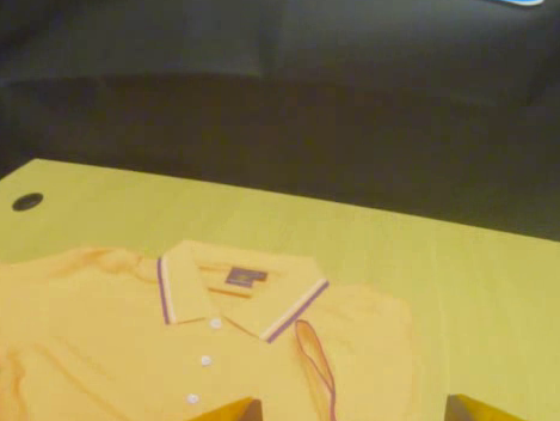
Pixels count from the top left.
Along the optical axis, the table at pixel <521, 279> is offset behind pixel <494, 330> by 73 mm.
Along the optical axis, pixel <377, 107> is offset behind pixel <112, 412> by 232 mm.
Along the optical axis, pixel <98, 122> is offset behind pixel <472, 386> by 319 mm.
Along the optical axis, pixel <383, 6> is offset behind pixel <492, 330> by 88 mm.
